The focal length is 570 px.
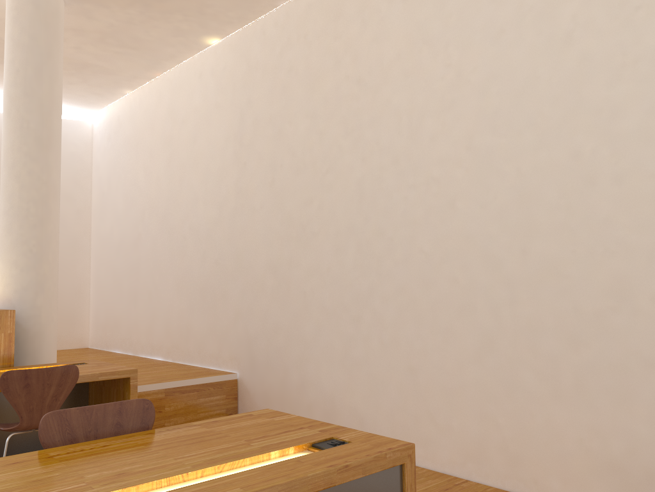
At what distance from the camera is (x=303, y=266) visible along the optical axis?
4372mm

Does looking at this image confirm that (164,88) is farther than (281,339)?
Yes

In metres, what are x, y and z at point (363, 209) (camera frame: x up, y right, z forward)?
(0.25, 0.25, 3.92)

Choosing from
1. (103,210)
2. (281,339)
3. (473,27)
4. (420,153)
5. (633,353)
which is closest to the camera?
(633,353)

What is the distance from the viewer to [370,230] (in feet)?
12.7

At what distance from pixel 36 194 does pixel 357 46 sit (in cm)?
270

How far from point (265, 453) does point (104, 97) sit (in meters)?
6.63

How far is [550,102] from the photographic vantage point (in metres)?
2.93

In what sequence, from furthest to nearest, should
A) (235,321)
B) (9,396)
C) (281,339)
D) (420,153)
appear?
(235,321), (281,339), (420,153), (9,396)

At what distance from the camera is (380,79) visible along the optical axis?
12.6ft

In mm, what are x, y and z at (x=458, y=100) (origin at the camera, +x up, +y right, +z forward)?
(862, 779, 3360)

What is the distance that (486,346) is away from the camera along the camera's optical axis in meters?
3.15

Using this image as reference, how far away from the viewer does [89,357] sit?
21.1 feet

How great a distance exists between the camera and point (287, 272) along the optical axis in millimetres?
4515

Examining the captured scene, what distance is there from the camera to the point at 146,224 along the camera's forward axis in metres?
6.51

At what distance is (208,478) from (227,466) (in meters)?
0.07

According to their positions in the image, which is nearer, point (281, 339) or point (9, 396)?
point (9, 396)

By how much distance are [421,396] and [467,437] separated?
0.38 metres

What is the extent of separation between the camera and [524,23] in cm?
306

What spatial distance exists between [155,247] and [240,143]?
1888mm

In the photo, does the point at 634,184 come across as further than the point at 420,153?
No

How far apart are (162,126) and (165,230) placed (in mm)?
1181

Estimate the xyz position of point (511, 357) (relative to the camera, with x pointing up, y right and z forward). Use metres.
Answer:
(-0.59, 0.98, 3.04)
